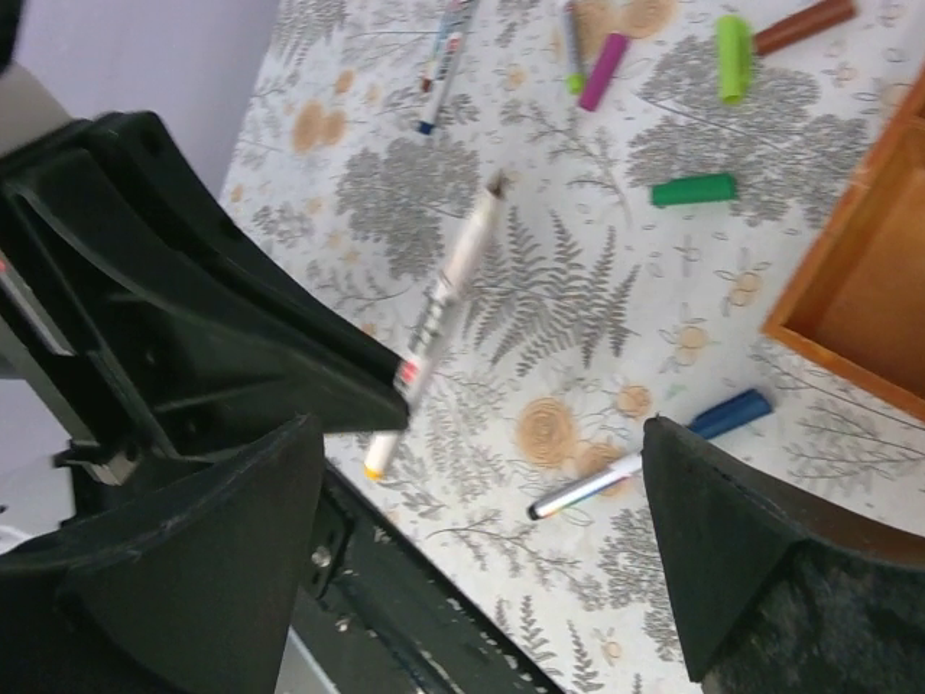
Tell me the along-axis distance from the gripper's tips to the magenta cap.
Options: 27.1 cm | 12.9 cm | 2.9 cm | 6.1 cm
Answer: 27.1 cm
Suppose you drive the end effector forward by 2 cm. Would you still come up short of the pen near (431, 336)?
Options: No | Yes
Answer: Yes
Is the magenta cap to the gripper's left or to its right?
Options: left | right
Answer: right
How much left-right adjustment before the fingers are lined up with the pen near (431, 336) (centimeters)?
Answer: 1.5 cm to the left
